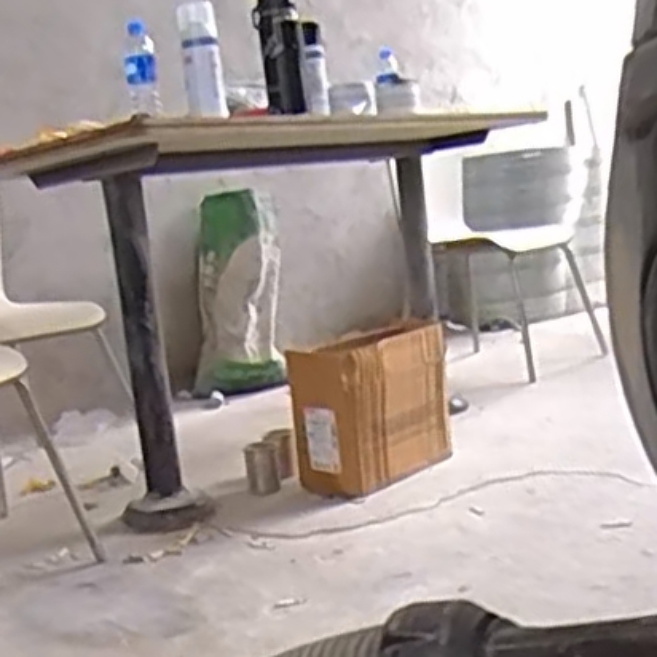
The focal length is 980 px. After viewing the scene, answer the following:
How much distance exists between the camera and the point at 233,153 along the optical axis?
1840 mm

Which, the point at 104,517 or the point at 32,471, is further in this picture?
the point at 32,471

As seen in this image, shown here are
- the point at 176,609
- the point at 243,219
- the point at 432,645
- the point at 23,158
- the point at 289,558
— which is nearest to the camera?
the point at 432,645

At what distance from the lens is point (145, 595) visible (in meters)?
1.46

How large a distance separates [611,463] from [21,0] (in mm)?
1819

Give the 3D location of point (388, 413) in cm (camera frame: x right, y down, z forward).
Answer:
(11.1, 15.9, 183.5)

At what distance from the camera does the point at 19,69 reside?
245.4cm

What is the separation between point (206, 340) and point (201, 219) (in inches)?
13.90

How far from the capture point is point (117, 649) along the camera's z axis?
1.29 metres

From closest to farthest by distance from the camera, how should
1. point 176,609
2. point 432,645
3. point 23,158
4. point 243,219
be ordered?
point 432,645
point 176,609
point 23,158
point 243,219

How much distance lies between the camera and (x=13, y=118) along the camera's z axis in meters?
2.44

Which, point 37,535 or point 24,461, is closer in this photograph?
point 37,535

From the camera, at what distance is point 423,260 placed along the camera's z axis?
7.600ft

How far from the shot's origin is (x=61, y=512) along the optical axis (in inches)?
72.28

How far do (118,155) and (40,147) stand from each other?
189 mm

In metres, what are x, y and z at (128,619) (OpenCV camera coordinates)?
(-0.288, 0.420, 1.389)

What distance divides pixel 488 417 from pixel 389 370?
0.53 meters

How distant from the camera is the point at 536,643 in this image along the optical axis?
268mm

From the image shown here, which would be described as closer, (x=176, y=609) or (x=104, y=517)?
(x=176, y=609)

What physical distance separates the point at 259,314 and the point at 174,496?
42.97 inches

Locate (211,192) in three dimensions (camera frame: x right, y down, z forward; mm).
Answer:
(-340, -395, 2858)

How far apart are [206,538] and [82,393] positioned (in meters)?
1.03

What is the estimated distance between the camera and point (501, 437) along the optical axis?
2178 millimetres
